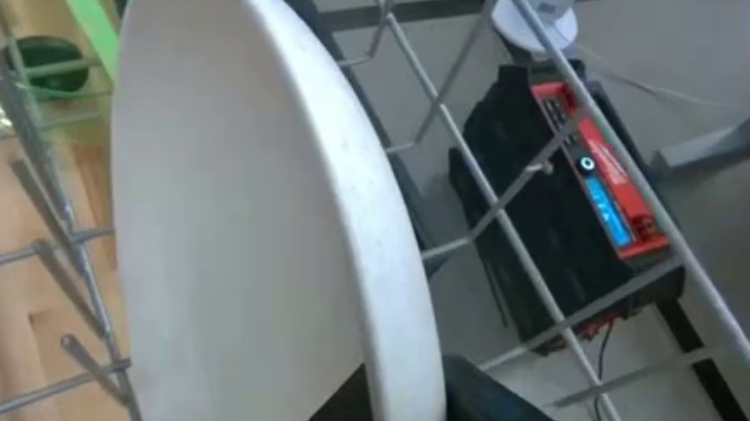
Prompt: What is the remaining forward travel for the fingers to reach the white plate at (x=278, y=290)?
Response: roughly 53 mm

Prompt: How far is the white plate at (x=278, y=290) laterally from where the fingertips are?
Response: left 39 mm

